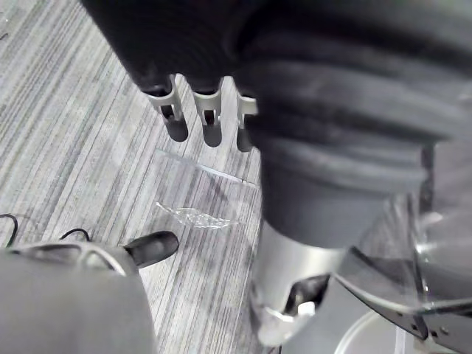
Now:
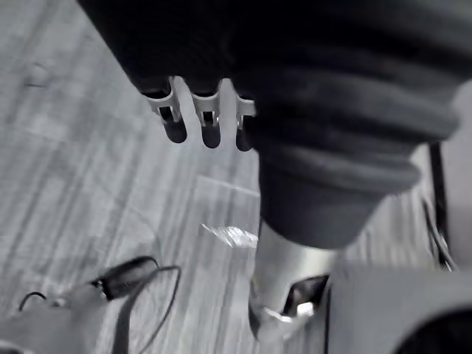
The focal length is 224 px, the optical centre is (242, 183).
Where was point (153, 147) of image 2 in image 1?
[101, 105]
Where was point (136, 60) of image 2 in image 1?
on the gripper
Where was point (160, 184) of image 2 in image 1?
[106, 146]
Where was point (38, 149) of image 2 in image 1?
out of view
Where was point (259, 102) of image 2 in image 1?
on the gripper
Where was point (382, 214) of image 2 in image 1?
hidden
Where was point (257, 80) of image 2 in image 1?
on the gripper
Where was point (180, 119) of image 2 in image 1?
on the gripper
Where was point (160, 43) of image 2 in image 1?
on the gripper
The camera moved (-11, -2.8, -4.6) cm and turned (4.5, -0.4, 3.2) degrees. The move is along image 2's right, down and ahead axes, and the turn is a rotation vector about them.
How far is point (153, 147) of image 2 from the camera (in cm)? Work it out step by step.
In image 1: (101, 105)
Lens distortion: small
Without the rotation = (101, 105) rotated by (-4.5, 0.4, -3.2) degrees = (103, 132)
Disparity in x = 103 − 153 = -50 px
Pixels from centre = 103 − 242 = -139 px
Depth = (focal length × move right − pixels from centre × move ahead) / disparity = (224 × (-11) − (-139) × (-4.6)) / (-50) = (-2464 − 639.4) / (-50) = -3103.4 / (-50) = 62.1 cm
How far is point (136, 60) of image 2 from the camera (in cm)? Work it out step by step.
In image 1: it moves with the camera, so can't triangulate
Estimated depth ≈ 6.6 cm
